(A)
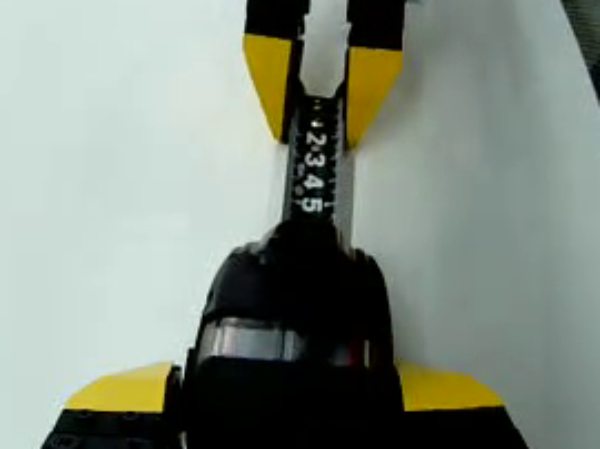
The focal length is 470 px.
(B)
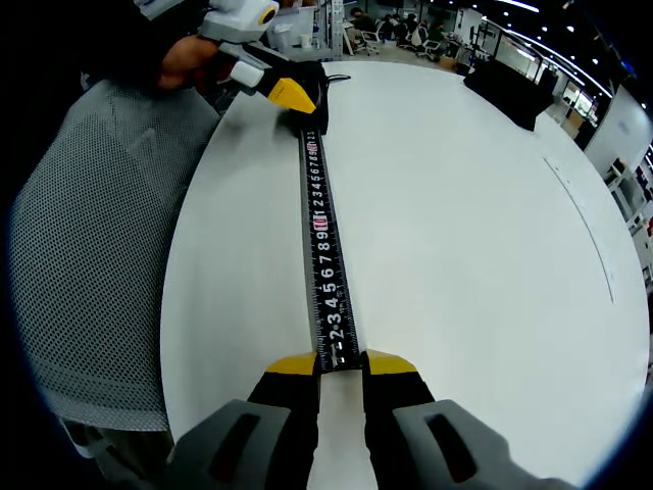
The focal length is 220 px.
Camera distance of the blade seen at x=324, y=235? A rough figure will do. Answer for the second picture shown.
about 0.15 m

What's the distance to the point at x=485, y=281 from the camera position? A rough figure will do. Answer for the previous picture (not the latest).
about 0.18 m

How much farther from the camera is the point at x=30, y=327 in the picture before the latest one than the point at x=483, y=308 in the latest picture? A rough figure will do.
0.05 m

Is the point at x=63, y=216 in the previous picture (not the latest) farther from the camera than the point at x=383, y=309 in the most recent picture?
yes

